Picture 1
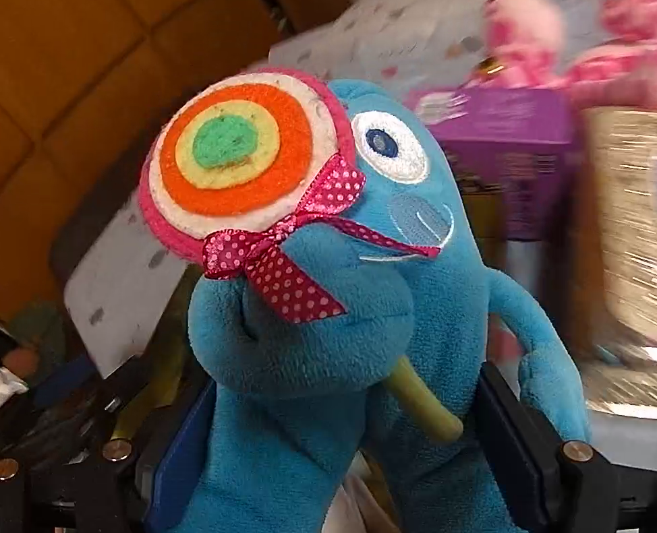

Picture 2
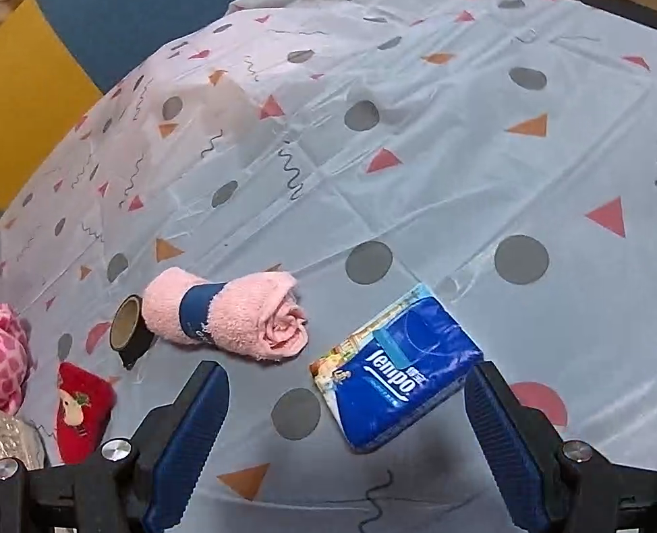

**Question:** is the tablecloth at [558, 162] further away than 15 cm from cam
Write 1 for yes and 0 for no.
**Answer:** 1

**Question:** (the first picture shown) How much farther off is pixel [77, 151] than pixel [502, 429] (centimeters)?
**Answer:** 73.7 cm

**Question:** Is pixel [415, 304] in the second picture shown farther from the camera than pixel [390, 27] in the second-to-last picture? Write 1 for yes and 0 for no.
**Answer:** 0

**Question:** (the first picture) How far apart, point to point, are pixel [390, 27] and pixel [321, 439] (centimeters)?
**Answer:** 62.8 cm

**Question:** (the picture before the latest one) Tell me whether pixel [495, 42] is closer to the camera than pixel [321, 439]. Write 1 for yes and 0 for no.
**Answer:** 0

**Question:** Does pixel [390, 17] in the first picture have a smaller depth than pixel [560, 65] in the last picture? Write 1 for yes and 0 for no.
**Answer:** 0

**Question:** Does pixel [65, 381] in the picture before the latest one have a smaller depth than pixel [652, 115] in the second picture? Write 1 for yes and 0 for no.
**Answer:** 0

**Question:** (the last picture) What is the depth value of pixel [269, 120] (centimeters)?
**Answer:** 35.2 cm

